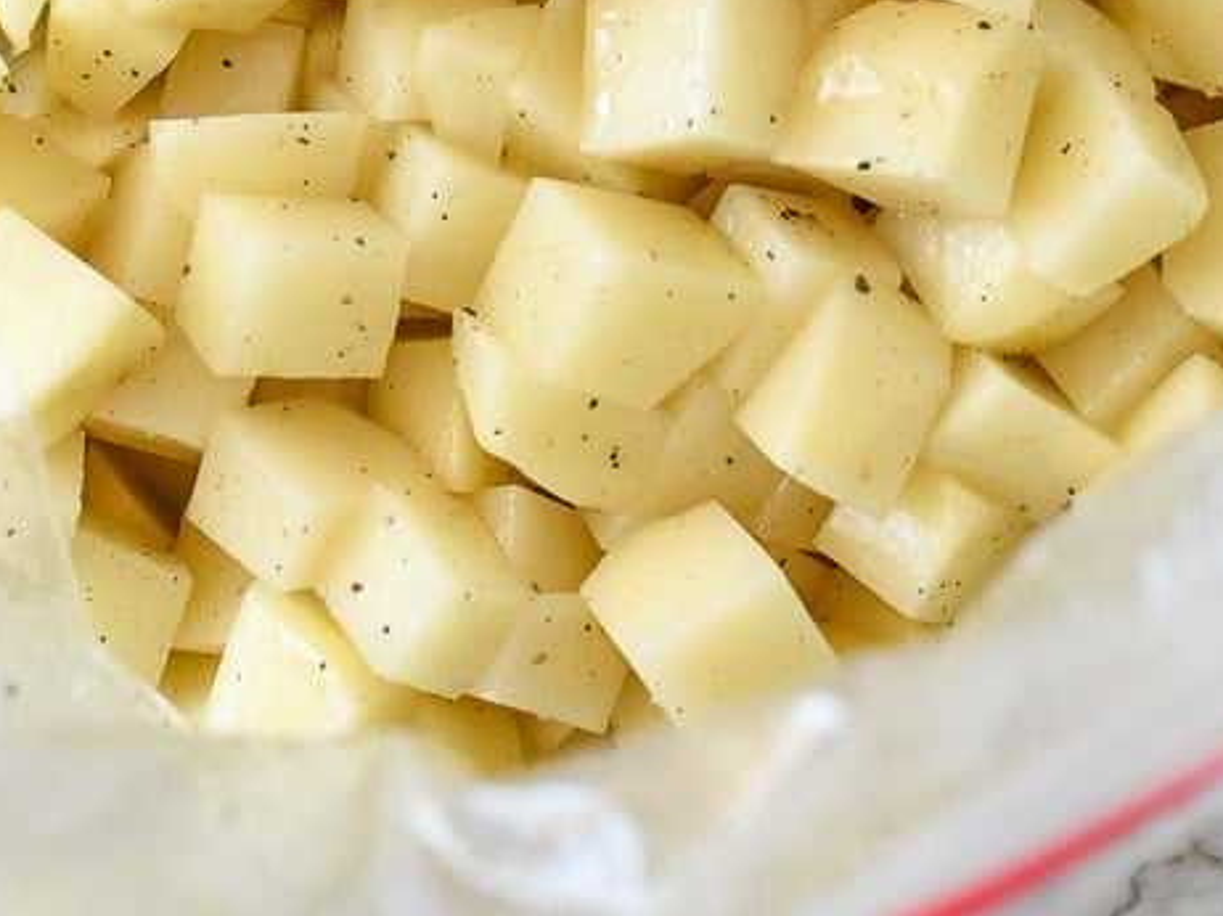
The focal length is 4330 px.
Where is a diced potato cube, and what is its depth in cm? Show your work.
Location: (914, 107)
Edge pixels: (784, 120), (1033, 93)
Apparent size = sqrt((1033 - 784)**2 + (120 - 93)**2) = 250 px
Physical size ~ 2.1 cm
Distance = focal length * physical size / apparent size = 4330 * 2.1 / 250 = 36.4 cm
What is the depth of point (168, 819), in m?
0.327
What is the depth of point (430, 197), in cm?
37.8
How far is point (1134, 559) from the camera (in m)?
0.322
